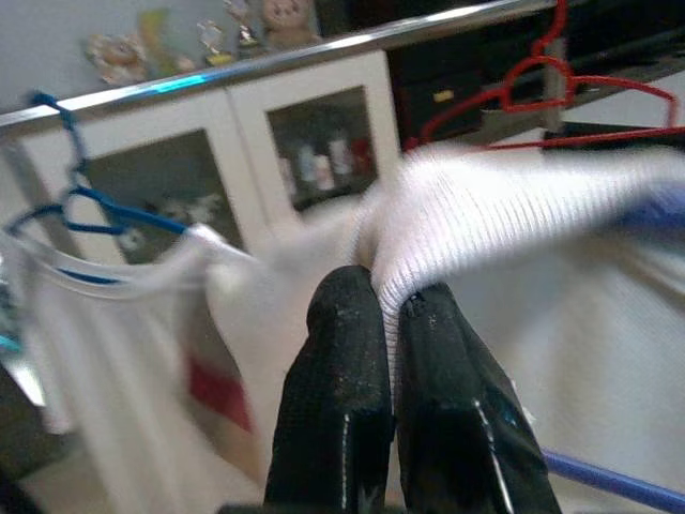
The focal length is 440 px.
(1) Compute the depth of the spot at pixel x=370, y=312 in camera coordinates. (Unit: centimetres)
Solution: I'd say 7.2 cm.
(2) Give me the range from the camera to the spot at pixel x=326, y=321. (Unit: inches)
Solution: Depth: 2.8 in.
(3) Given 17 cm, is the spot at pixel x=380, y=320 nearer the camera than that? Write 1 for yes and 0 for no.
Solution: 1
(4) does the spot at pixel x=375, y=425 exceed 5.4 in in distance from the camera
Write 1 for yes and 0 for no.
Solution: 0
